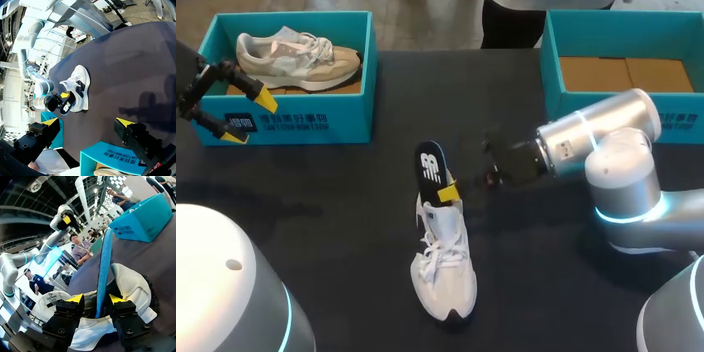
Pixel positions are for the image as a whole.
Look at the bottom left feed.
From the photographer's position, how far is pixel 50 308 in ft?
0.407

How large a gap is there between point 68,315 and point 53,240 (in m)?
0.635

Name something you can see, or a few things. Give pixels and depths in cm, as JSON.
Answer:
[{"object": "insole", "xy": [104, 268], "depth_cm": 9.0}, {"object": "shoe", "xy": [131, 286], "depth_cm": 8.1}]

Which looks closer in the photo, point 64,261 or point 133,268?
point 133,268

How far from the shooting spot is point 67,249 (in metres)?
5.360

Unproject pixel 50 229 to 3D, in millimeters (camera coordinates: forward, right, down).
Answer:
(5793, -3394, -3014)

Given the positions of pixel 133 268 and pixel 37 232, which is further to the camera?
pixel 37 232

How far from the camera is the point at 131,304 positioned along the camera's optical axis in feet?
0.223

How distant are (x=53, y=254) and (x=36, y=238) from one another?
4.898 m

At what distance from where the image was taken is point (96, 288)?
1.043ft

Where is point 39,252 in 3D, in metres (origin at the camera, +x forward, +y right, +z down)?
(0.625, -0.465, -0.111)

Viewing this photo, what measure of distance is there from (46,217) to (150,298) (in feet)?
22.968

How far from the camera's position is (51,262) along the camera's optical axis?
2.187m

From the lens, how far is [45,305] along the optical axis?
122 millimetres

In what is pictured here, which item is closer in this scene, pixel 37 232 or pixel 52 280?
pixel 52 280

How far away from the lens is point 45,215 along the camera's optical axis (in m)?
4.487

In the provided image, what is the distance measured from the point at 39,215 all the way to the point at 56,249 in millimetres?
4456

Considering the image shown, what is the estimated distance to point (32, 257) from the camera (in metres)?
0.598
